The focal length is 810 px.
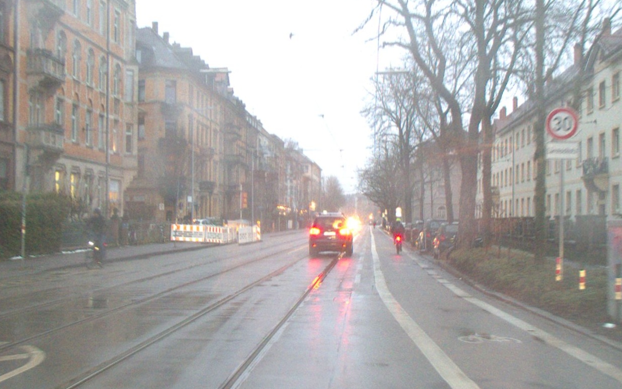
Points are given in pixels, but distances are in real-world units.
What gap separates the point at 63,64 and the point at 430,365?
40881 millimetres

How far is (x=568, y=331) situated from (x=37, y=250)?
23194 millimetres

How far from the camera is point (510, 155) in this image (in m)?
15.6

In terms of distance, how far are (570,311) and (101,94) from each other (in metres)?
46.2

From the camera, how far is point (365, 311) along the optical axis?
1345 cm

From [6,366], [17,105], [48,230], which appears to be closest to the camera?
[6,366]

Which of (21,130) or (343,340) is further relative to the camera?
(21,130)

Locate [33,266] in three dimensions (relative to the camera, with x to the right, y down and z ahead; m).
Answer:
(-8.58, 2.11, 24.72)

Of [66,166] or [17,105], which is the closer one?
[17,105]

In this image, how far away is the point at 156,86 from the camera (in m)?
79.3

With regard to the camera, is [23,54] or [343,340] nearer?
[343,340]

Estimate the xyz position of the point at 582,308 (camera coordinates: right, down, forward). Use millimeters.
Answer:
(4446, 1785, 13400)

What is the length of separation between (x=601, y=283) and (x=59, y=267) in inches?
660

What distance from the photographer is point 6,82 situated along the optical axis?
40777 millimetres

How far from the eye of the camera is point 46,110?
1790 inches

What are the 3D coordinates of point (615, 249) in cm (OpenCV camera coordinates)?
(480, 82, 1293)

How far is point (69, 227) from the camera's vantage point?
3697 centimetres

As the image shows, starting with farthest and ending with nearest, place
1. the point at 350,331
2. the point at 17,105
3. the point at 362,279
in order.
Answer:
the point at 17,105
the point at 362,279
the point at 350,331

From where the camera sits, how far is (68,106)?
49.1 meters

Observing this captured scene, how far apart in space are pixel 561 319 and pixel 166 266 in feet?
129

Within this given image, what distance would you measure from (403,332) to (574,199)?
4745 centimetres

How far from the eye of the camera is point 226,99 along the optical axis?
5046 cm

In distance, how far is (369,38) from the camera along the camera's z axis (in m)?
30.5
